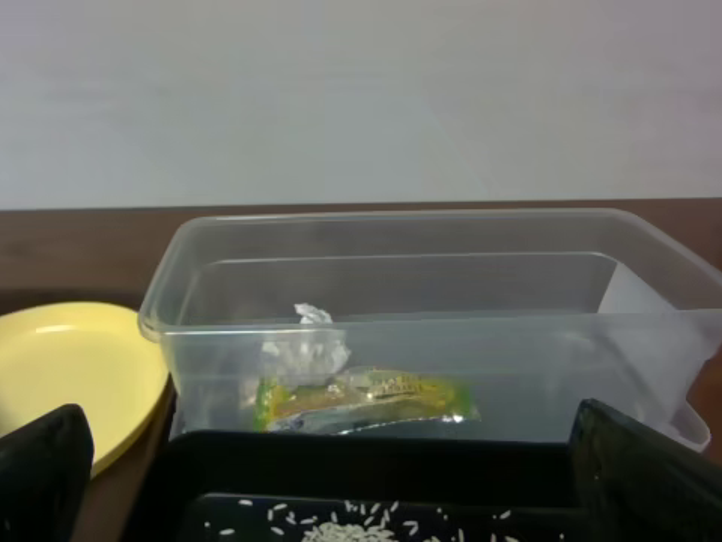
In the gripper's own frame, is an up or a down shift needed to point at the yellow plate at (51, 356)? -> down
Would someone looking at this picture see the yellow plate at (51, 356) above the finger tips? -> yes
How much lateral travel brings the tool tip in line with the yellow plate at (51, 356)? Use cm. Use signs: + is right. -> -20.5
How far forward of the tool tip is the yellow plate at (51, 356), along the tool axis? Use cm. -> 23.3
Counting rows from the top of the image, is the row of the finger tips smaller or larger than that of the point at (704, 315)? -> larger
